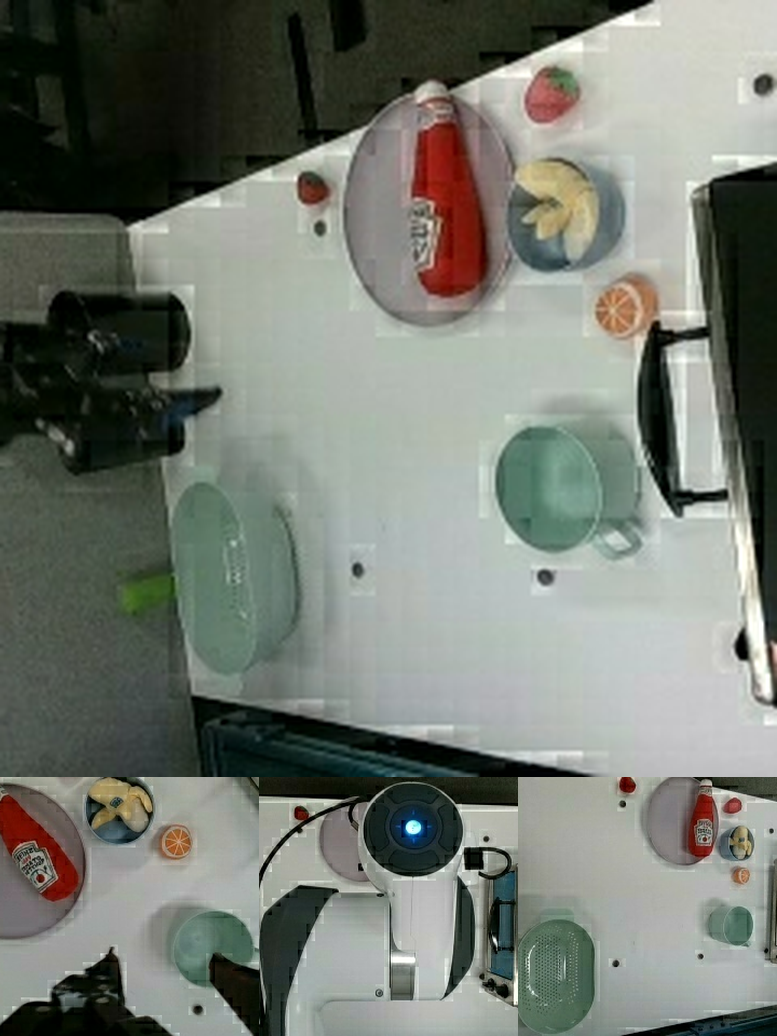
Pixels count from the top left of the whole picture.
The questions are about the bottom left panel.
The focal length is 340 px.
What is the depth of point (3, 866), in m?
0.570
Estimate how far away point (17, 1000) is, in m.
0.577
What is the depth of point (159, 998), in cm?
57.5
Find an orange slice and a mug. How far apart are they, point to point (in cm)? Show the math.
Orange slice: pixel (176, 841), depth ≈ 56.7 cm
Mug: pixel (212, 945), depth ≈ 57.1 cm
Gap in the image plane ≈ 18.3 cm
Depth gap = 57.1 - 56.7 = 0.4 cm
Distance = √(gap in the image plane² + depth gap²) = √(18.3² + 0.4²) = 18.3 cm
